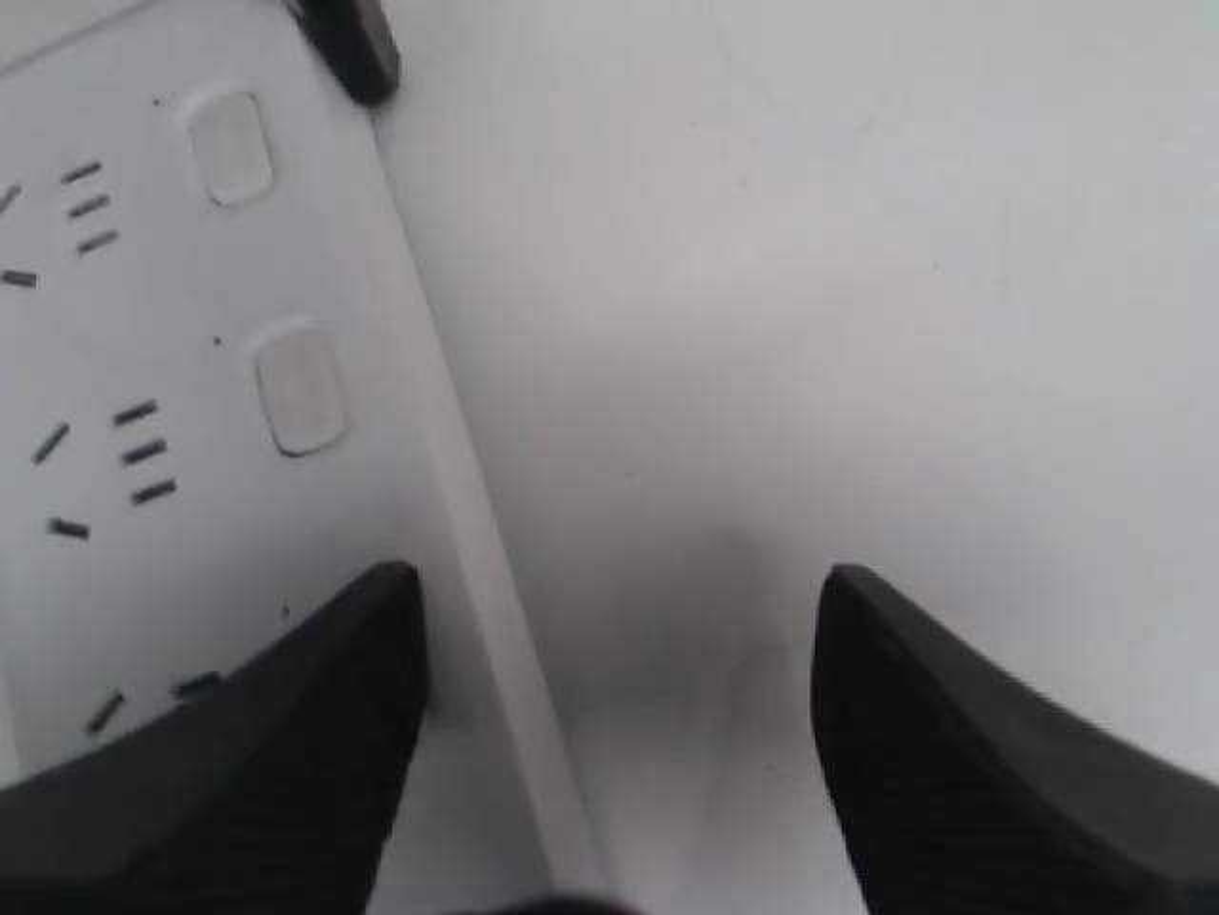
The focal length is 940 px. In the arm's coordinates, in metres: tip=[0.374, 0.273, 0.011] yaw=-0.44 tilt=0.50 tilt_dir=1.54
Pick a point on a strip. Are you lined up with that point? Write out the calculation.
Strip: pixel (58, 437)
Where the gripper would land: (652, 651)
Gap right in the image ≈ -0.086 m
Gap up in the image ≈ 0.031 m
Image right, in the arm's axes = (cos(yaw), sin(yaw)) = (cos(-0.44), sin(-0.44)) = (0.905, -0.426)
Image up, in the arm's axes = (-sin(yaw), cos(yaw)) = (0.426, 0.905)
Move = gap right · image right + gap up · image up = -0.086 · (0.905, -0.426) + 0.031 · (0.426, 0.905) = (-0.065, 0.065) m
New position = tip + move = (0.374, 0.273) + (-0.065, 0.065) = (0.309, 0.338) m
Length of the move = √((-0.065)² + 0.065²) = 0.092 m
Lined up (within 0.02 m)? 0.092 ≥ 0.02, so no
